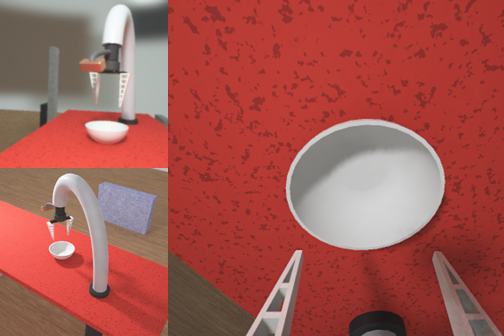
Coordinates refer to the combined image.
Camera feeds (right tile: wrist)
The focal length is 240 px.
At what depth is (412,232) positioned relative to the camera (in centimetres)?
21.3

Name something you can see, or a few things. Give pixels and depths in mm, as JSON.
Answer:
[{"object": "bowl", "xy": [365, 184], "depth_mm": 239}]

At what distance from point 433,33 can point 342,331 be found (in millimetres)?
432

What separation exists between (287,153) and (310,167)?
0.030 metres

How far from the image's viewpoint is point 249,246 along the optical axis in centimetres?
29.3

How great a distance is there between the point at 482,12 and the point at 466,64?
0.113ft

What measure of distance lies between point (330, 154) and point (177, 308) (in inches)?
78.12

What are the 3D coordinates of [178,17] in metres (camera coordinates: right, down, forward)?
(-0.110, -0.106, 0.176)

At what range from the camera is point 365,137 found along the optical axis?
0.212m

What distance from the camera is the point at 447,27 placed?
171 millimetres

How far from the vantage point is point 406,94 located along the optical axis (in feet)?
0.645

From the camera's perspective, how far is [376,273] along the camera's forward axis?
316 millimetres

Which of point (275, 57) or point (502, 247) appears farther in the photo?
point (502, 247)

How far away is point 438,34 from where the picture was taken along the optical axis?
0.569 feet

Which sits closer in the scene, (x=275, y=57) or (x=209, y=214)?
(x=275, y=57)

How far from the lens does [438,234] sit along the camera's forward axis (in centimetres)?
27.7

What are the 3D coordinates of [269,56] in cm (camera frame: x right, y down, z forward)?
(-5.0, -8.5, 18.6)
